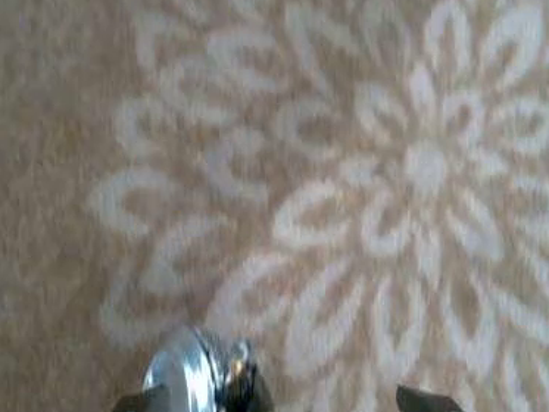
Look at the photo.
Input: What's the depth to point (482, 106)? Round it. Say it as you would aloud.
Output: Thirteen inches
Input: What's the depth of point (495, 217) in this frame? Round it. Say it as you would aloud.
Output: Thirteen inches
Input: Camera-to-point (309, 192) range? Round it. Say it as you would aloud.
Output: Twelve inches
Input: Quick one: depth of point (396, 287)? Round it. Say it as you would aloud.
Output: Twelve inches
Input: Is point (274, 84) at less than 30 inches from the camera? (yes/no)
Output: Yes
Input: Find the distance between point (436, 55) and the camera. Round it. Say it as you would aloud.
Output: Thirteen inches
